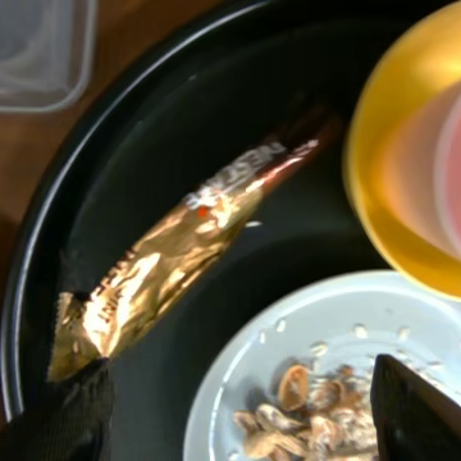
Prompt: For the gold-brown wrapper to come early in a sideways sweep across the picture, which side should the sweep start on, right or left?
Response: left

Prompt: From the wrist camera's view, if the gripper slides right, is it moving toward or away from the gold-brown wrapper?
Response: away from

